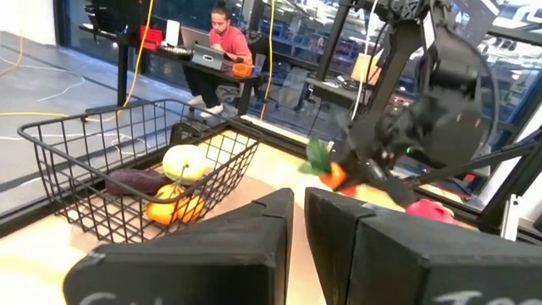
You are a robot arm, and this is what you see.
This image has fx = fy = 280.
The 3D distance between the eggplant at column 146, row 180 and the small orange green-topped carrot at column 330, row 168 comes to 32.4 cm.
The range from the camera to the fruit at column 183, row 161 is 52.1 cm.
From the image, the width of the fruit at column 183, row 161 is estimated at 8.1 cm.
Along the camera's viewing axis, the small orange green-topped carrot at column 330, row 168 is 49.4 cm out.
